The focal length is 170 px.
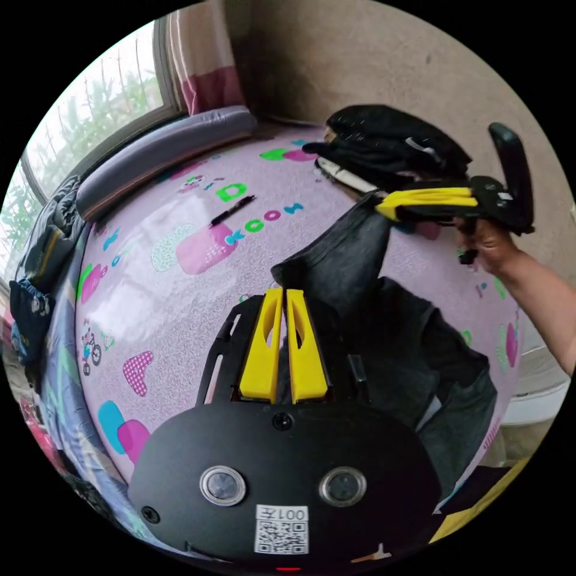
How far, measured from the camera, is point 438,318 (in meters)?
0.260

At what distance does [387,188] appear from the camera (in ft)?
1.019
